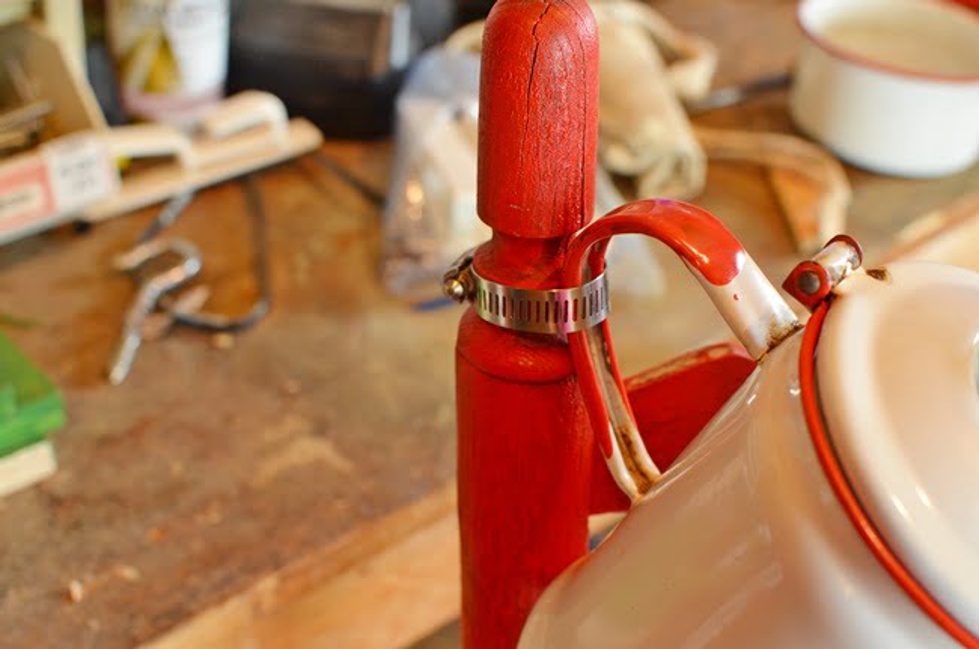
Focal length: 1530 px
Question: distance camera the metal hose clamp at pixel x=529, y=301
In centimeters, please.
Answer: roughly 44.9 centimeters

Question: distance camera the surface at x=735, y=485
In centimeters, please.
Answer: roughly 39.1 centimeters

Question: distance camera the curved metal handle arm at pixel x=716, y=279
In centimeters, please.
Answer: roughly 40.6 centimeters

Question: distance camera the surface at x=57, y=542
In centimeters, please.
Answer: roughly 61.6 centimeters

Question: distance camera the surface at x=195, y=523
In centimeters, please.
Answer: roughly 63.0 centimeters

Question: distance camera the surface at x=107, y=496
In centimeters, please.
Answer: roughly 64.0 centimeters

